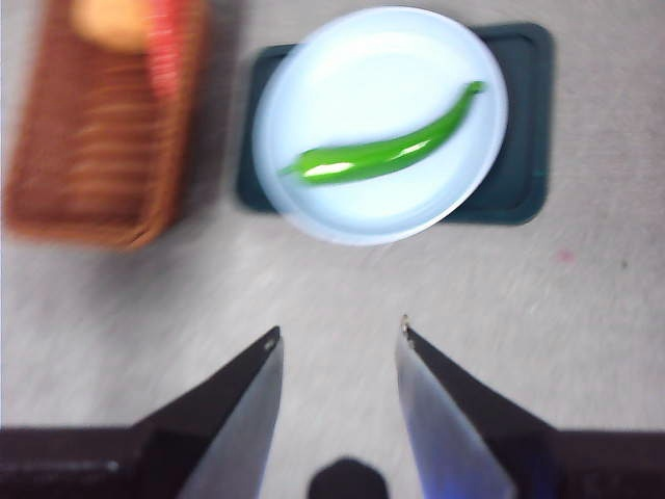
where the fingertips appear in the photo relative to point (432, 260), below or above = below
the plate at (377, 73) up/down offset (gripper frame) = 6.6 cm up
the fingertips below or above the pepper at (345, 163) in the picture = below
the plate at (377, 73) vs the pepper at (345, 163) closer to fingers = the pepper
